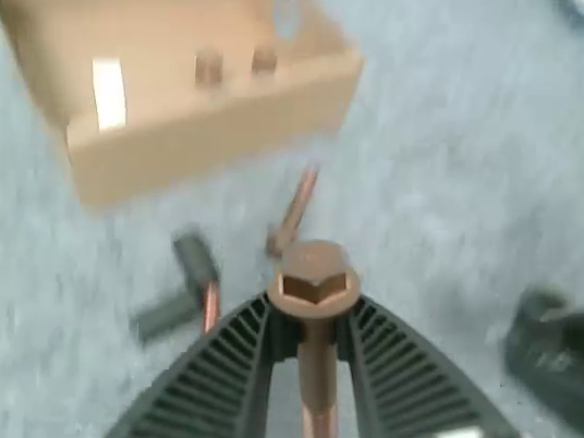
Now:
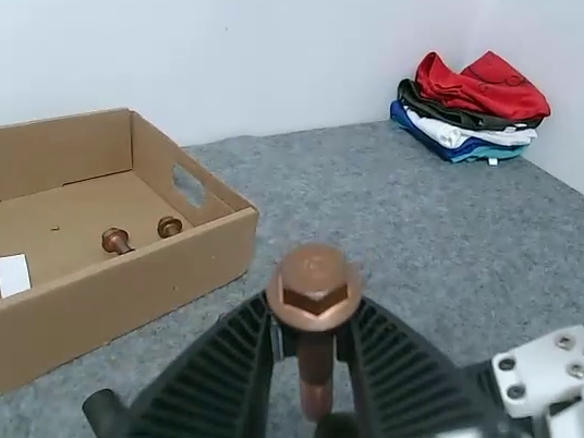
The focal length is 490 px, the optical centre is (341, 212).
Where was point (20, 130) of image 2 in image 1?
out of view
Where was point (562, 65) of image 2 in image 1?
out of view
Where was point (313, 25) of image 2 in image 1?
out of view
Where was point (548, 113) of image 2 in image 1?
out of view
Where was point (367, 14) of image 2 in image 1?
out of view
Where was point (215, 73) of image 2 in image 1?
out of view
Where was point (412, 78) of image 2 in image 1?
out of view
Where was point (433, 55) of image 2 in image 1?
out of view
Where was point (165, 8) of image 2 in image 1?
out of view
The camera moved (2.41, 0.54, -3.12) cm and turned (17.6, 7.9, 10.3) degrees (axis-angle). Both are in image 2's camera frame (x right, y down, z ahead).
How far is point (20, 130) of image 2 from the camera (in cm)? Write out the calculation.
Match in image 1: out of view, so can't triangulate
Depth ≈ 39.6 cm
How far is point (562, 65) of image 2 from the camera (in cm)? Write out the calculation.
Match in image 1: out of view, so can't triangulate
Depth ≈ 68.0 cm
